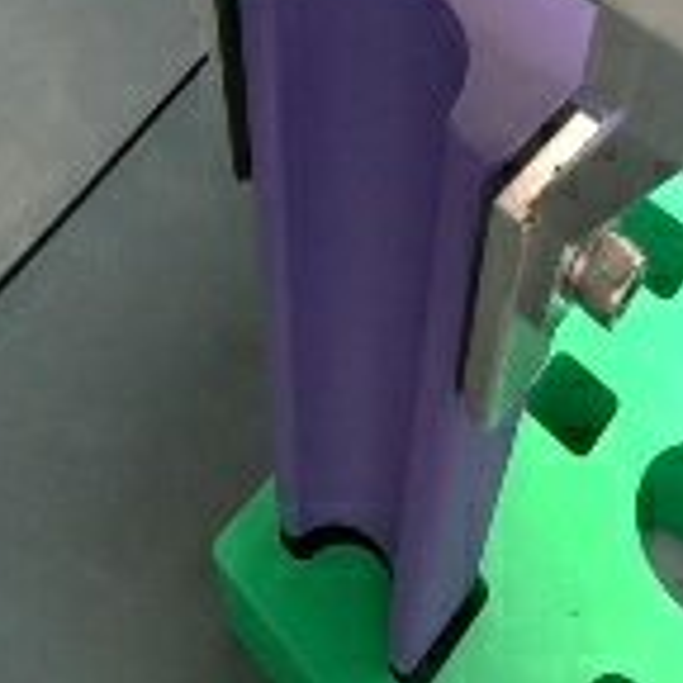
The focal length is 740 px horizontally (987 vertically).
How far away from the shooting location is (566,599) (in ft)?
0.757

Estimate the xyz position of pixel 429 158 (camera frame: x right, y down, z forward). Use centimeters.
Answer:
(1.8, -2.8, 15.6)

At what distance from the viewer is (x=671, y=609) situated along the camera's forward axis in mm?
229

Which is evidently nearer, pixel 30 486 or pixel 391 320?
pixel 391 320

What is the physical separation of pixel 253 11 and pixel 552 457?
0.162 metres

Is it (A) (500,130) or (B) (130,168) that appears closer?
(A) (500,130)

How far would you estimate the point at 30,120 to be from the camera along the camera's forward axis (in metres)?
0.369

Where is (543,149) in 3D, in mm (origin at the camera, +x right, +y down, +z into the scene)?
(30, -21, 111)

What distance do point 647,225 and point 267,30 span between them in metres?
0.230

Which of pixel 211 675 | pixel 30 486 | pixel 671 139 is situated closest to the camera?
pixel 671 139

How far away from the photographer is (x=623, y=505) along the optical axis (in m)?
0.247

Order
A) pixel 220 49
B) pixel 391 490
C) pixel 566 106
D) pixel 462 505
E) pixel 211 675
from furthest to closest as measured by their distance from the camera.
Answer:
pixel 211 675
pixel 391 490
pixel 462 505
pixel 220 49
pixel 566 106

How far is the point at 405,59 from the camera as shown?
0.147 m

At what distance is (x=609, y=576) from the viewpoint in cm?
23.5

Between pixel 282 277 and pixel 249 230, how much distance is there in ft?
0.647

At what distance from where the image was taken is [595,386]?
10.85 inches

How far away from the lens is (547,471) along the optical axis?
25.2cm

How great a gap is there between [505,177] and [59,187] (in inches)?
12.31

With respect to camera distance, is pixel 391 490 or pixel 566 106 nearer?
pixel 566 106

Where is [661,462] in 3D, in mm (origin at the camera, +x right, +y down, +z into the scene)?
(114, 32, 262)

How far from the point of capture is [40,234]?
14.41 inches

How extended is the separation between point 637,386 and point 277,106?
0.174 metres
